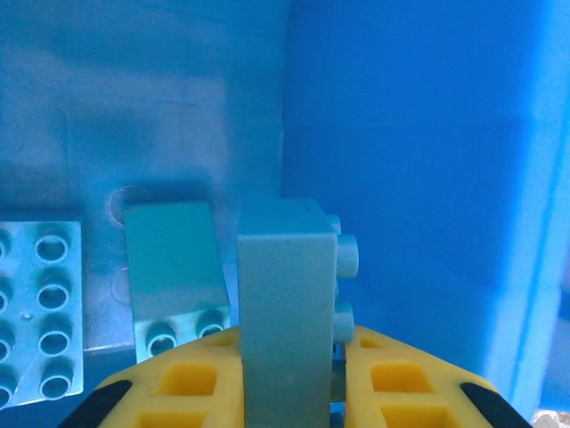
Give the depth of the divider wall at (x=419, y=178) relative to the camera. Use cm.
9.3
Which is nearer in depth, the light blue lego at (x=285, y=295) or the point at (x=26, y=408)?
light blue lego at (x=285, y=295)
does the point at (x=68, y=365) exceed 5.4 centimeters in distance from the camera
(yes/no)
Yes.
